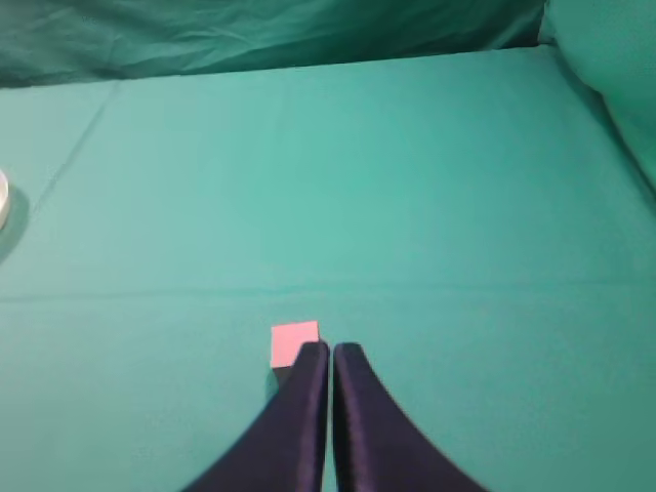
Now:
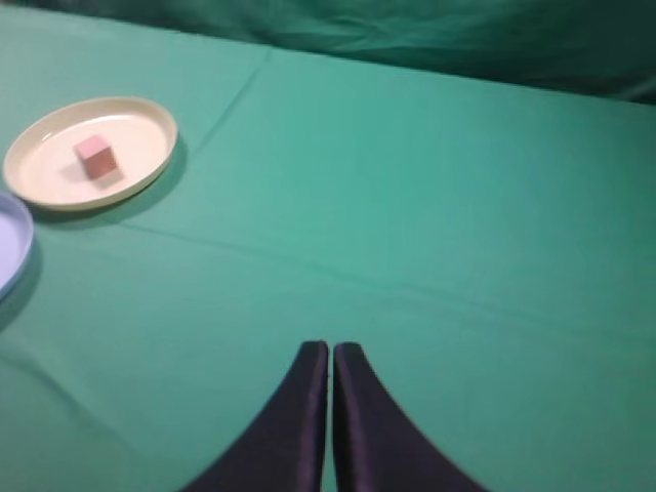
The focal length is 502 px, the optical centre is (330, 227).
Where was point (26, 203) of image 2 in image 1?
out of view
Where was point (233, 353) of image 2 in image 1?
[139, 404]
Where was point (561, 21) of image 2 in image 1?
out of view
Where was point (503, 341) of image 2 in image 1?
[463, 317]
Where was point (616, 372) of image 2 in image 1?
[596, 325]
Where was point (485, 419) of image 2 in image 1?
[458, 416]
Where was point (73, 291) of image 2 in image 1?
out of view
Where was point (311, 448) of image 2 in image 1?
on the gripper
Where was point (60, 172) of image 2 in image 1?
out of view
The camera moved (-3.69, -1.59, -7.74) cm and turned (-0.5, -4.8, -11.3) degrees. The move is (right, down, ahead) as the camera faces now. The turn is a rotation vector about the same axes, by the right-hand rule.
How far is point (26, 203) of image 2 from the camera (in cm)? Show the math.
Match in image 1: out of view, so can't triangulate
Depth by eye ≈ 54.6 cm
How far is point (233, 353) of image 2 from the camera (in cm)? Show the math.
Match in image 1: (139, 404)
Lens distortion: small
Corrected for the turn = (139, 404) rotated by (0.5, 4.8, 11.3) degrees = (157, 358)
Disparity in x = 157 − 233 = -76 px
Pixels from centre = 157 − 330 = -173 px
Depth = (focal length × move right − pixels from centre × move ahead) / disparity = (502 × (-3.69) − (-173) × (-7.74)) / (-76) = (-1852.38 − 1339.02) / (-76) = -3191.4 / (-76) = 42.0 cm
